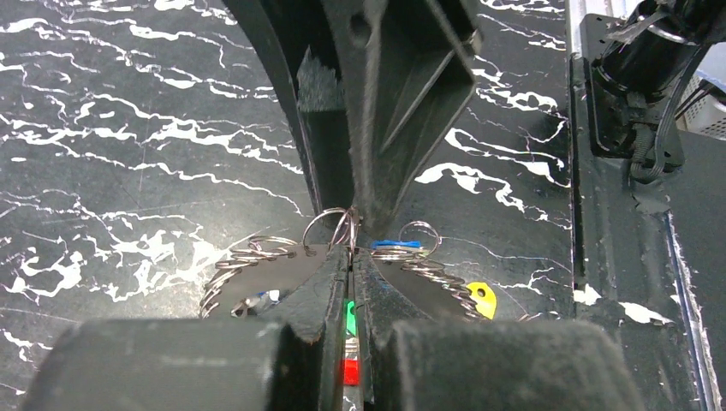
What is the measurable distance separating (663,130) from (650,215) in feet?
0.263

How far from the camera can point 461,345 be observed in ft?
0.104

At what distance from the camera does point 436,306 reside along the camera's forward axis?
16.4 cm

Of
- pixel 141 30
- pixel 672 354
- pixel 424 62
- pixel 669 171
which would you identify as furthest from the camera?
pixel 141 30

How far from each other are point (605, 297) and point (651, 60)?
0.682ft

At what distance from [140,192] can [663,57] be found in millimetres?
423

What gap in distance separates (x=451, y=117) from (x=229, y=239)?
0.168 m

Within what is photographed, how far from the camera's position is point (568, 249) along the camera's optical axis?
256 millimetres

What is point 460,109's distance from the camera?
0.157 metres

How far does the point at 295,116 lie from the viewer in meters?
0.153

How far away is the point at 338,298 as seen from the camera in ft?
0.303

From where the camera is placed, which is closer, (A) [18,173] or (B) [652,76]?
(A) [18,173]

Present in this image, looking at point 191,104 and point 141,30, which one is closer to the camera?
point 191,104

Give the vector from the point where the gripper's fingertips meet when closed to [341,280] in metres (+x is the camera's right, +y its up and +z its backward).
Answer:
(-0.002, -0.003, 0.044)

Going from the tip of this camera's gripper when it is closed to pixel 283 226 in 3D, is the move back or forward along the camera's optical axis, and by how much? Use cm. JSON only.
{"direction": "forward", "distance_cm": 10.7}

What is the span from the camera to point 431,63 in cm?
14.4

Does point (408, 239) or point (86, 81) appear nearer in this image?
point (408, 239)

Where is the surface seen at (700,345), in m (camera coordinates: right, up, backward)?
(0.211, -0.084, -0.224)

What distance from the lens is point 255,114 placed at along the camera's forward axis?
0.310 m

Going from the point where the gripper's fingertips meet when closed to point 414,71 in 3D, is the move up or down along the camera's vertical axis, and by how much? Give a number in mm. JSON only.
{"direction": "up", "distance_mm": 72}

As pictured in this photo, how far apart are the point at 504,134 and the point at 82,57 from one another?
0.387 meters

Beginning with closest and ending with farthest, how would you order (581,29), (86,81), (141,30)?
(86,81) < (141,30) < (581,29)

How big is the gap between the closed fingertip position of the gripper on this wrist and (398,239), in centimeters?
11.0

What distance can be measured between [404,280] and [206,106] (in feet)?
0.799

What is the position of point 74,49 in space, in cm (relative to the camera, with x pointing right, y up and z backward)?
(-26.6, 15.1, -34.5)

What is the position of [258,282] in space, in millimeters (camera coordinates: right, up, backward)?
(-40, -30, -152)

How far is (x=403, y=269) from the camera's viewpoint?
159 millimetres
